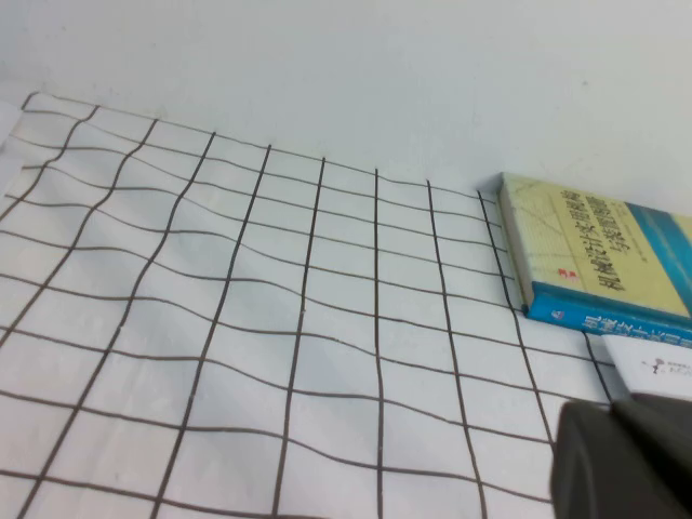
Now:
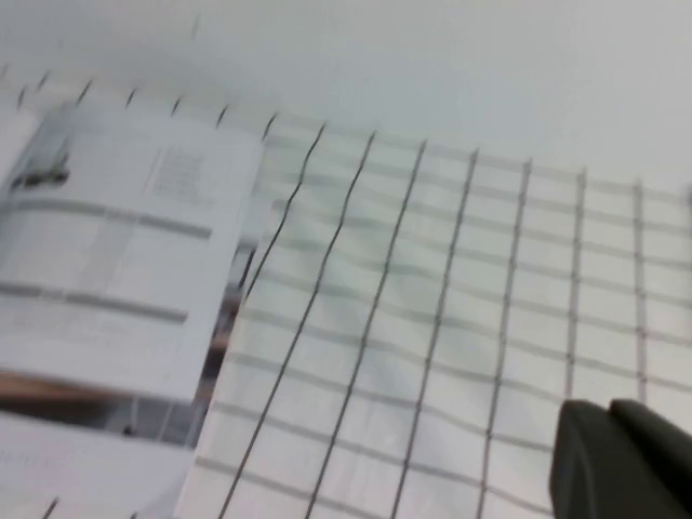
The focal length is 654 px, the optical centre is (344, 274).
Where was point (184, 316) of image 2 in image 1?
out of view
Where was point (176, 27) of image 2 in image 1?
out of view
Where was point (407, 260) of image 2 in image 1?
[193, 225]
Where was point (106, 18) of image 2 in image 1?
out of view
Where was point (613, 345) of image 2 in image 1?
[420, 305]
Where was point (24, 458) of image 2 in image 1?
out of view
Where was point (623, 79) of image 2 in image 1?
[410, 58]
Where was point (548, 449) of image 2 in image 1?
[360, 398]
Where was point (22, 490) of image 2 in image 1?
out of view
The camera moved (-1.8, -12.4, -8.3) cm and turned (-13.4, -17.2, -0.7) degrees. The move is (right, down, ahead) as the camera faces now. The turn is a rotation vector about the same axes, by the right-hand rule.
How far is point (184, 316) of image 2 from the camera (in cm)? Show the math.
Same point in image 1: out of view, so can't triangulate
Depth by eye ≈ 45.9 cm
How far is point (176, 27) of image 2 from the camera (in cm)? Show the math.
Same point in image 1: out of view, so can't triangulate
Depth by eye ≈ 56.6 cm
